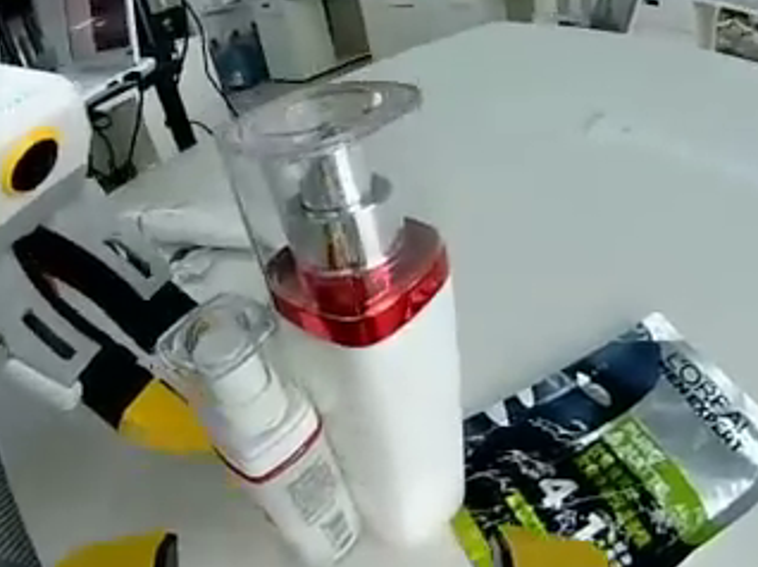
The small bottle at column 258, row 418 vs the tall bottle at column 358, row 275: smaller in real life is the small bottle.
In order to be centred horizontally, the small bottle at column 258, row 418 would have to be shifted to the right.
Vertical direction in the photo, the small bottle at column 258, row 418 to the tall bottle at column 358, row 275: up.
